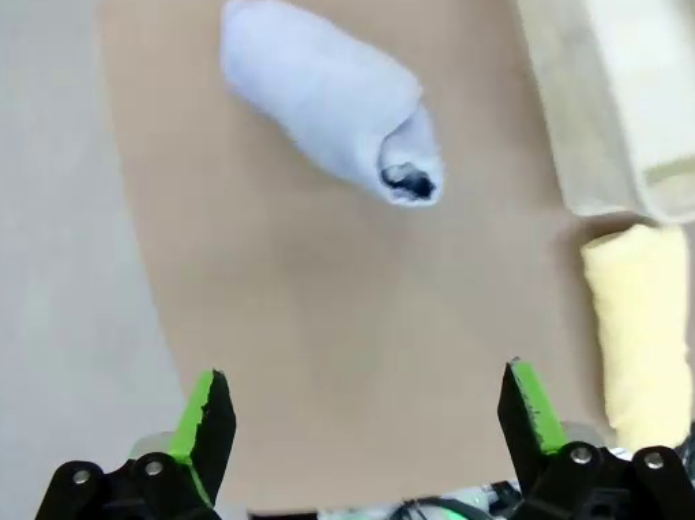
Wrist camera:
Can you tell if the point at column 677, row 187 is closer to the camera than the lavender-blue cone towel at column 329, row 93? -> No.
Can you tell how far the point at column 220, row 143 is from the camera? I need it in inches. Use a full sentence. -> The point at column 220, row 143 sits 16.4 inches from the camera.
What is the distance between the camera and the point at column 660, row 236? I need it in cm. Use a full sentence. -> Relative to the camera, the point at column 660, row 236 sits at a depth of 34.8 centimetres.
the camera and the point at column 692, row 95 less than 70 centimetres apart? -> Yes.
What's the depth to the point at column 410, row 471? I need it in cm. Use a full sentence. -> The point at column 410, row 471 is at a depth of 47.2 centimetres.
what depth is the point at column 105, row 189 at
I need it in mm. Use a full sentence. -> Seen from the camera, the point at column 105, row 189 lies at a depth of 1308 millimetres.
